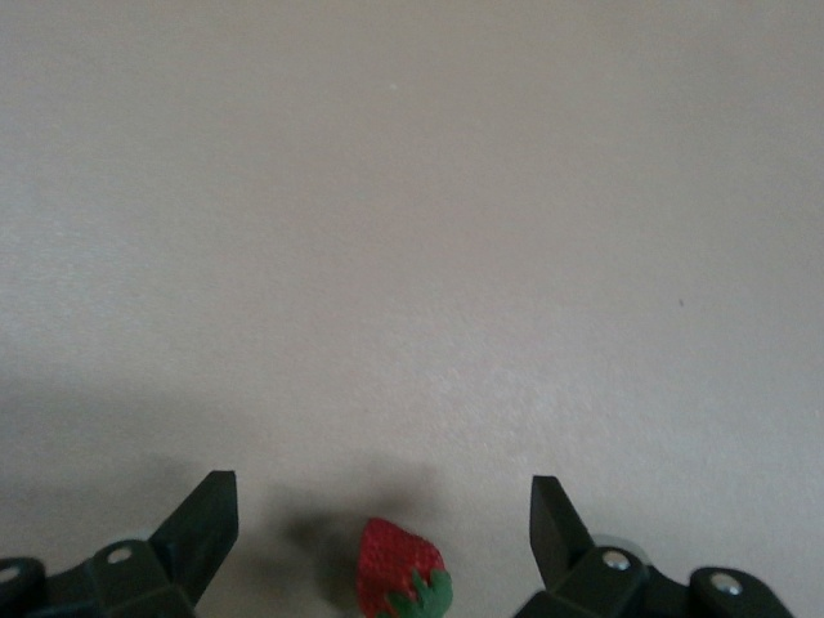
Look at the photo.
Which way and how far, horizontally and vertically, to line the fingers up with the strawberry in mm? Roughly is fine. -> Right: 7 millimetres, down: 19 millimetres.
